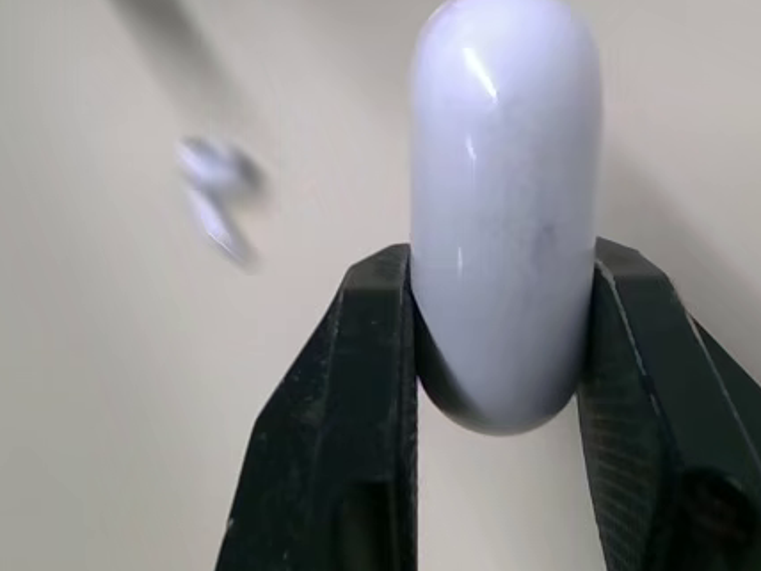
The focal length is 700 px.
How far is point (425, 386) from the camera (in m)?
0.08
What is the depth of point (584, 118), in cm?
7.3
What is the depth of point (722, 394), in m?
0.06
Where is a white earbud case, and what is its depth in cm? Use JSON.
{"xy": [504, 173], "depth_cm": 7.1}
